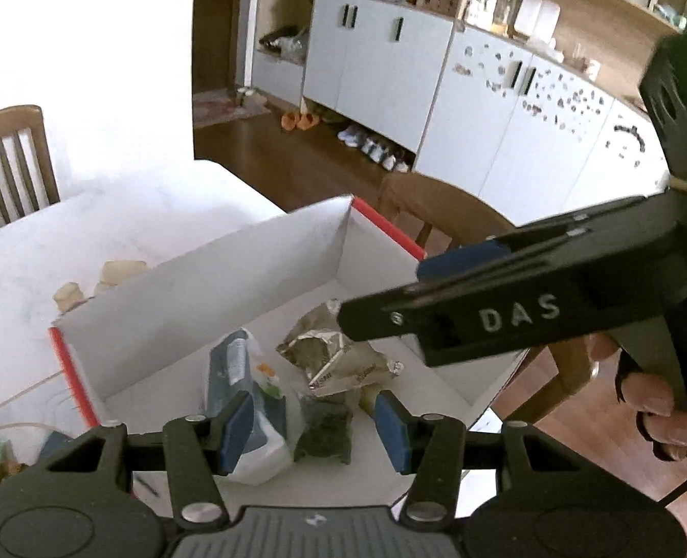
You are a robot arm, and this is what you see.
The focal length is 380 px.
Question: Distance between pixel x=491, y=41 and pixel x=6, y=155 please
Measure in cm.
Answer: 192.3

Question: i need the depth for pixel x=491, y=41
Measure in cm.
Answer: 143.5

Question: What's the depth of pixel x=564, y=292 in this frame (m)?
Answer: 0.082

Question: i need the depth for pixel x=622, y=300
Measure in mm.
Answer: 73

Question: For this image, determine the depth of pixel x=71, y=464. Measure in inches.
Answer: 2.5

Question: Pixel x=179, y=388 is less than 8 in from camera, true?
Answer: No.

